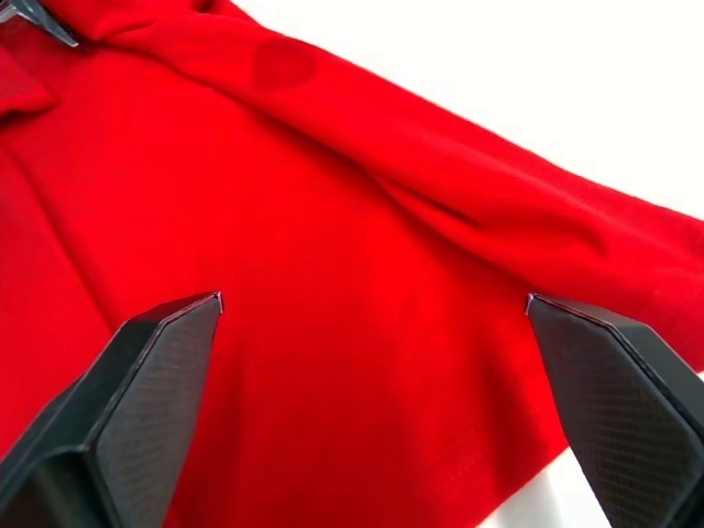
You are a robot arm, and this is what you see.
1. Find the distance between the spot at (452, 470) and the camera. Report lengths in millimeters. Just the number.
112
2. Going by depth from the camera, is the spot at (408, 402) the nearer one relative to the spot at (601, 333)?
No.
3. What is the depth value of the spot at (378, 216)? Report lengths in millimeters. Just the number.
159
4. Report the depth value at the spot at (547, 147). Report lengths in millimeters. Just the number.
160
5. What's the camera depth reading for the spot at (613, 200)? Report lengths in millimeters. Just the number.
139
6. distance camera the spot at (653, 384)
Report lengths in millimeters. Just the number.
62
